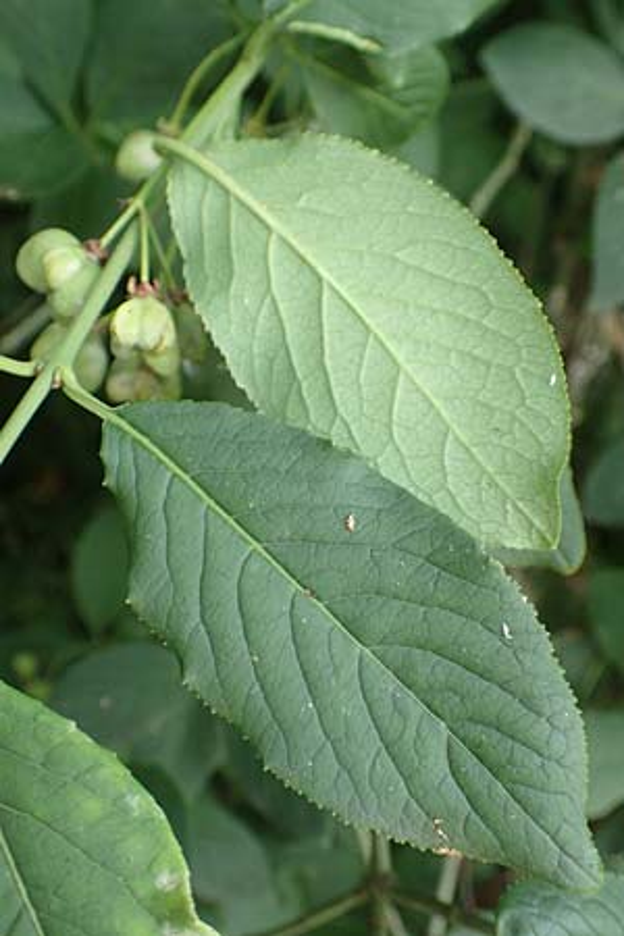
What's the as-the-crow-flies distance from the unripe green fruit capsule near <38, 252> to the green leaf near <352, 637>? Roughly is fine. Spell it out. eight centimetres
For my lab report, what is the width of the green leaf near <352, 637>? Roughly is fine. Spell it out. four centimetres
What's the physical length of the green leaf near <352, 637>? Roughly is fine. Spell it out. nine centimetres
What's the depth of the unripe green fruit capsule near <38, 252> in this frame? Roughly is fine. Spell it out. thirty-five centimetres
